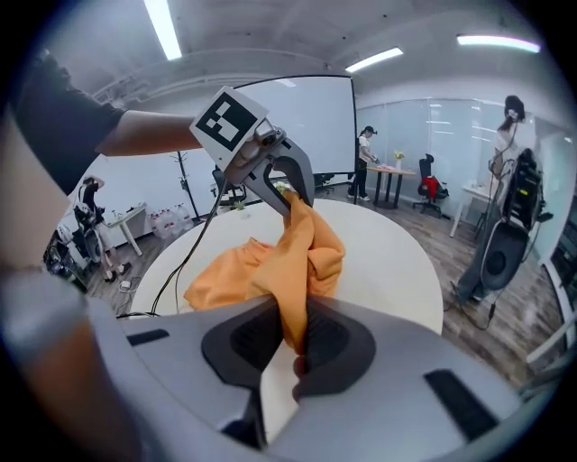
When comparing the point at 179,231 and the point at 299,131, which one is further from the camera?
the point at 179,231

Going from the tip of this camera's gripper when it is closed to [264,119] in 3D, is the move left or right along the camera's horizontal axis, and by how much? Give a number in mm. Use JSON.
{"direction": "left", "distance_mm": 30}

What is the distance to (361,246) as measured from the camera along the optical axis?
0.391 m

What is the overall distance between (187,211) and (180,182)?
2.032 feet

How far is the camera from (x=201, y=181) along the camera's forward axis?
2.486m

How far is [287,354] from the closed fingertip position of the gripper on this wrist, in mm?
162

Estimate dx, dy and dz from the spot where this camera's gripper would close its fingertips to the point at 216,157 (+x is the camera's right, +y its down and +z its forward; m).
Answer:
(-0.084, -0.137, 0.032)

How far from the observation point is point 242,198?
2.319 metres

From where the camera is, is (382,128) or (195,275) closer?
(195,275)

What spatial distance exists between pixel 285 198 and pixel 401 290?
12.43 inches

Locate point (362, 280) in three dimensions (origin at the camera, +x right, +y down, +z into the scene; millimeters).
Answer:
(160, 121, 285)

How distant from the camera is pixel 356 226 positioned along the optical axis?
0.503 metres

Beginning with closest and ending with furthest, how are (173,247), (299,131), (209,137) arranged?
(209,137) → (173,247) → (299,131)

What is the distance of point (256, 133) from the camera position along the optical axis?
5.79 inches

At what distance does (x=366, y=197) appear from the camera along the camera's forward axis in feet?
9.312

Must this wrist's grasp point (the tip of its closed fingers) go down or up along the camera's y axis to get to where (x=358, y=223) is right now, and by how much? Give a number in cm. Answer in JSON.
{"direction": "up", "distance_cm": 7.3}

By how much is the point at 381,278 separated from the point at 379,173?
277.7cm

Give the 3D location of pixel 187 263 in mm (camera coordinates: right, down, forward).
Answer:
(-368, 120, 390)

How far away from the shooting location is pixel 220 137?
129 mm

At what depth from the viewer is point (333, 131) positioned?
994 mm

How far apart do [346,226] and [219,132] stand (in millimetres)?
491

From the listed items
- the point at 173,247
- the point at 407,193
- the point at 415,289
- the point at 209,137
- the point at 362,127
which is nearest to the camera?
the point at 209,137

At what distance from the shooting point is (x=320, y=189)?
3.810 metres

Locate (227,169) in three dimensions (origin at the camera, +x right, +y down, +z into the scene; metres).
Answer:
(-0.095, -0.084, 0.174)

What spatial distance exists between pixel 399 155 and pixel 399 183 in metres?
0.566

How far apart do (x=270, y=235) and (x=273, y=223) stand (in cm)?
10.5
